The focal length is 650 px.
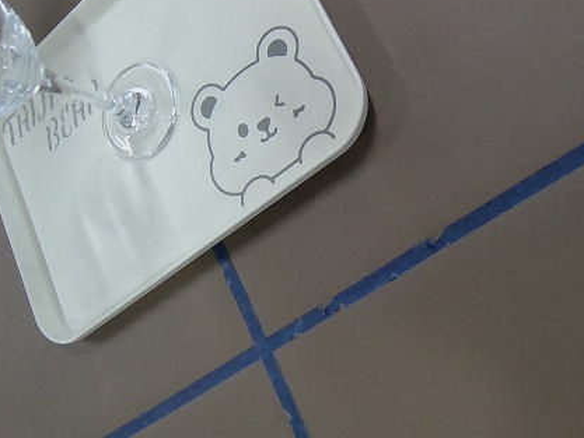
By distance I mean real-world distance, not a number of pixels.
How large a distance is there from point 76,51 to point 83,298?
0.191 metres

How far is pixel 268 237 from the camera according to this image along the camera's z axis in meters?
0.418

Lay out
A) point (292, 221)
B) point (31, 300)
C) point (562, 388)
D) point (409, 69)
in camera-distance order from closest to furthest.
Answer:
1. point (562, 388)
2. point (409, 69)
3. point (292, 221)
4. point (31, 300)

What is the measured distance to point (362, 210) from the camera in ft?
1.259

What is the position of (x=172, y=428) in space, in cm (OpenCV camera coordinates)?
(-8.1, 14.3, 44.3)

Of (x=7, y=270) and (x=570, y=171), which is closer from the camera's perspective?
(x=570, y=171)

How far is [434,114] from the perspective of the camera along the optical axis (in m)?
0.365

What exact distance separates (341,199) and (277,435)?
6.00 inches

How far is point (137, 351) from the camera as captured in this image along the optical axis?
1.529ft

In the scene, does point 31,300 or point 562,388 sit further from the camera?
point 31,300

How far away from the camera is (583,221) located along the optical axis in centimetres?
31.7

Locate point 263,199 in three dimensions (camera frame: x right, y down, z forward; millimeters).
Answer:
(-17, -12, 405)

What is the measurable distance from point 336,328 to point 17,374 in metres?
0.291

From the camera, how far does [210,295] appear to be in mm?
437

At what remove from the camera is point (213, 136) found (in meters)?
0.447

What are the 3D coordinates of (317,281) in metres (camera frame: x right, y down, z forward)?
(0.015, 0.039, 0.395)

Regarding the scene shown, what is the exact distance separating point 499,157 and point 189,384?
0.822ft

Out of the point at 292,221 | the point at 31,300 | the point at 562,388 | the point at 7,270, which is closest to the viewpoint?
the point at 562,388

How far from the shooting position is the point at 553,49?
334 mm

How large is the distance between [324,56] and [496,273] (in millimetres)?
171

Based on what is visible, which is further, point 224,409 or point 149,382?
point 149,382

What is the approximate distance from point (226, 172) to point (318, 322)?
12.0 centimetres

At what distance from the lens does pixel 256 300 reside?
1.370 ft
